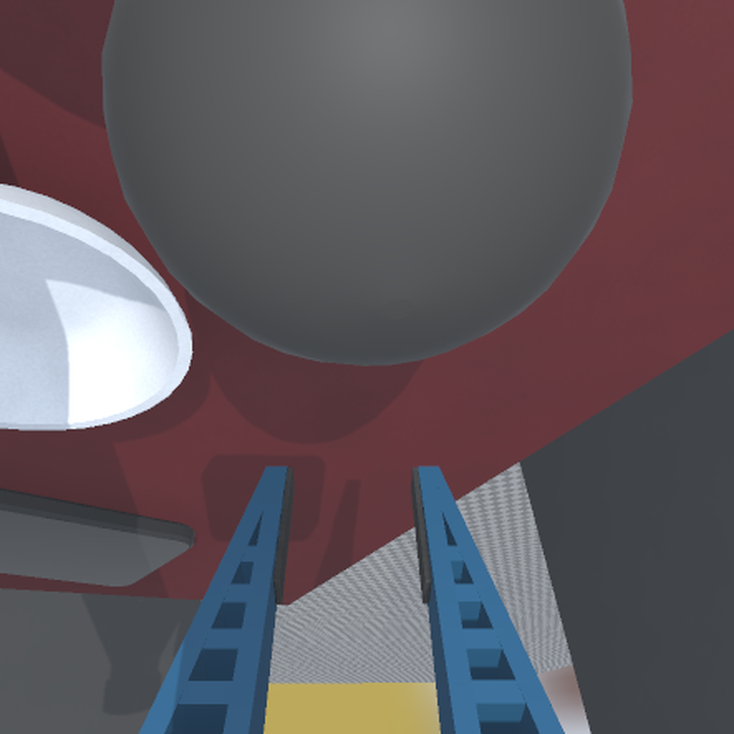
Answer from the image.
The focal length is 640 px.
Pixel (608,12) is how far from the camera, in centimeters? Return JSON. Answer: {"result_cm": 6.4}
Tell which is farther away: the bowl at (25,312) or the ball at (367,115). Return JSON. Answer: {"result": "bowl"}
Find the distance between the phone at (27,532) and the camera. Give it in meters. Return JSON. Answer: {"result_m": 0.250}
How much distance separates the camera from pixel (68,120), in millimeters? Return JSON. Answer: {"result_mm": 118}
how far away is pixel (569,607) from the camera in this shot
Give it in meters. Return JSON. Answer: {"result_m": 0.538}
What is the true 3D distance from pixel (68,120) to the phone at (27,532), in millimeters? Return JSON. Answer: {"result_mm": 190}
